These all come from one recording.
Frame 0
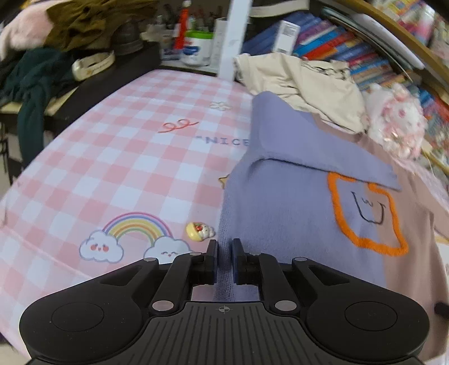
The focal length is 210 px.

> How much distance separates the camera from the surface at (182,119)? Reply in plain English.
The surface at (182,119) has a depth from the camera of 29.9 cm.
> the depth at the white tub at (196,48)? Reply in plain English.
From where the picture was taken, the white tub at (196,48) is about 45.4 cm away.
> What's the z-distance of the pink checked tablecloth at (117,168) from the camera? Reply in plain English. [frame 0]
The z-distance from the camera to the pink checked tablecloth at (117,168) is 21.3 cm.
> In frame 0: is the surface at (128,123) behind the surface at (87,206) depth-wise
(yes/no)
Yes.
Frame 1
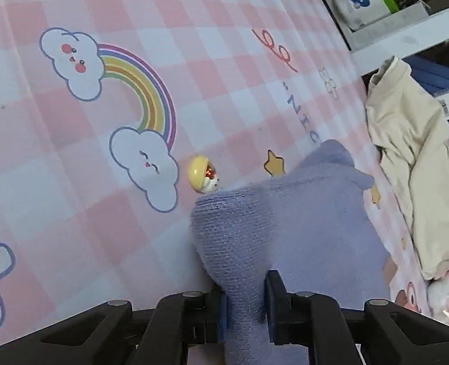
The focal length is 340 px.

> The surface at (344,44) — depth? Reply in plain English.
In camera coordinates, the surface at (344,44) has a depth of 47.8 cm.
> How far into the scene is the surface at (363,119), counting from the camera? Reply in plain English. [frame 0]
The surface at (363,119) lies at roughly 40.9 cm from the camera.
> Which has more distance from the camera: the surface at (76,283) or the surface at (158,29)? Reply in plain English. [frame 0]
Between the surface at (158,29) and the surface at (76,283), the one lying at greater depth is the surface at (158,29).
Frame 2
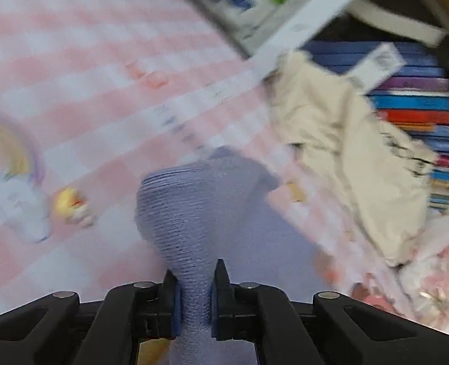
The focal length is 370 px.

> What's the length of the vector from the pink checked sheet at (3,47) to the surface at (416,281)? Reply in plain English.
The real-world distance between the pink checked sheet at (3,47) and the surface at (416,281) is approximately 58.3 cm.
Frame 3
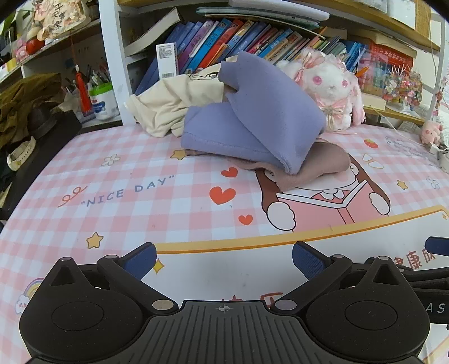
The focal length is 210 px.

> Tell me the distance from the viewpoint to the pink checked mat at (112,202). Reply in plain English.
Measured from the camera, the pink checked mat at (112,202) is 27.1 cm away.
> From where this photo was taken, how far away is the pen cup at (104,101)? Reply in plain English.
The depth of the pen cup at (104,101) is 47.3 cm.
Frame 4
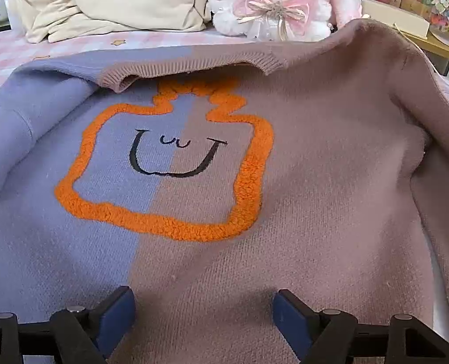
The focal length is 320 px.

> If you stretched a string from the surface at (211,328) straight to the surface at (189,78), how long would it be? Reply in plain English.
The estimated distance from the surface at (189,78) to the surface at (211,328) is 23.3 cm.
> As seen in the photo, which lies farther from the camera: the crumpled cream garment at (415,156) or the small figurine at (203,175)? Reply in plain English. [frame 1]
Between the crumpled cream garment at (415,156) and the small figurine at (203,175), the more distant from the lens is the crumpled cream garment.
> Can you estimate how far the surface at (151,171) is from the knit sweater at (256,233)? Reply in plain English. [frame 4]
The actual distance between the knit sweater at (256,233) and the surface at (151,171) is close to 8.2 cm.
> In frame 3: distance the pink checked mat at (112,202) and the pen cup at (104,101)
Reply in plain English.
Between the pink checked mat at (112,202) and the pen cup at (104,101), the distance is 38.1 cm.
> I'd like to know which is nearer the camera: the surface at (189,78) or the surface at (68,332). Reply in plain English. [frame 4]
Of the surface at (189,78) and the surface at (68,332), the lower depth value goes to the surface at (68,332).
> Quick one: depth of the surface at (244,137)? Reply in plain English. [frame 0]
The surface at (244,137) sits 29.4 cm from the camera.
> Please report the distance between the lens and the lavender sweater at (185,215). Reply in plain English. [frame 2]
Looking through the camera, the lavender sweater at (185,215) is about 13.3 cm away.
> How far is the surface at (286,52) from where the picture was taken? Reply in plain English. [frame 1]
From the lens, the surface at (286,52) is about 30.6 cm away.
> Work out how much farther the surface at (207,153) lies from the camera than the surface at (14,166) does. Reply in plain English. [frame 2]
Measured from the camera, the surface at (207,153) sits behind the surface at (14,166) by 15.5 cm.
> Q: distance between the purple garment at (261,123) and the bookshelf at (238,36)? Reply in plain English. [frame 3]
Measured in 3D, the distance from the purple garment at (261,123) to the bookshelf at (238,36) is 33.1 cm.
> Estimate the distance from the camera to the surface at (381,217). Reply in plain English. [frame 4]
The estimated depth of the surface at (381,217) from the camera is 19.0 cm.
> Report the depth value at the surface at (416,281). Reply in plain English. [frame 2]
The surface at (416,281) lies at roughly 48.2 cm from the camera.
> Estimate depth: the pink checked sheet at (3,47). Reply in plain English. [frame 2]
The depth of the pink checked sheet at (3,47) is 24.3 cm.
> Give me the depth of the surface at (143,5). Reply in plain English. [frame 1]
The camera sees the surface at (143,5) at a depth of 18.4 cm.
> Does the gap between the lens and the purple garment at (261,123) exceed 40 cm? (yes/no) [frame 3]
No.
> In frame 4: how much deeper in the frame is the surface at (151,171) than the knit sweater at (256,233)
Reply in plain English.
The depth gap between the knit sweater at (256,233) and the farther surface at (151,171) is 3.3 cm.
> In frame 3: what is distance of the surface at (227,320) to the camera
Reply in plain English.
The surface at (227,320) is at a depth of 5.3 cm.
